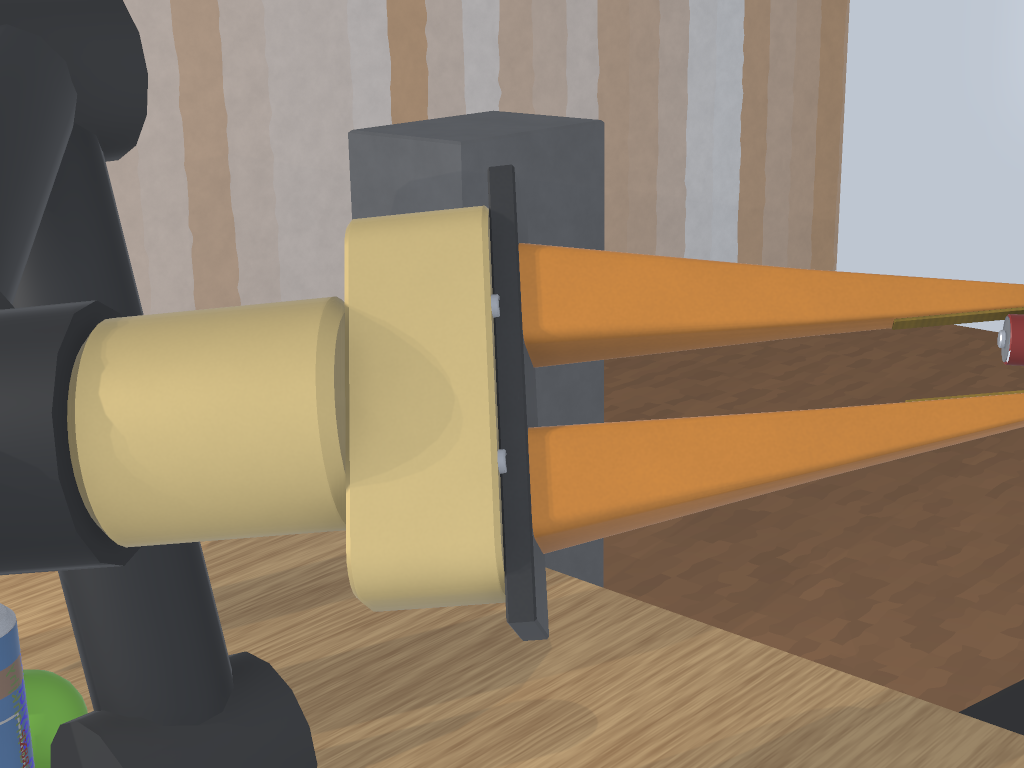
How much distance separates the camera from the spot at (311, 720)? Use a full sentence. The camera's distance to the spot at (311, 720) comes out to 87.5 centimetres.
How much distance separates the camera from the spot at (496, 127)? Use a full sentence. The camera's distance to the spot at (496, 127) comes out to 213.1 centimetres.
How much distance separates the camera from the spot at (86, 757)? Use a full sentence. The camera's distance to the spot at (86, 757) comes out to 58.8 centimetres.
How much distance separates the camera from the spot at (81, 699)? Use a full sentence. The camera's distance to the spot at (81, 699) comes out to 81.2 centimetres.
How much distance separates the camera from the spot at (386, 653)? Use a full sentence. The camera's distance to the spot at (386, 653) comes out to 95.6 centimetres.
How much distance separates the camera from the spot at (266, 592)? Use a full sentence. The camera's distance to the spot at (266, 592) comes out to 104.9 centimetres.
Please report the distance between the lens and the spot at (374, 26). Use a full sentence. From the viewpoint of this photo, the spot at (374, 26) is 431.3 centimetres away.
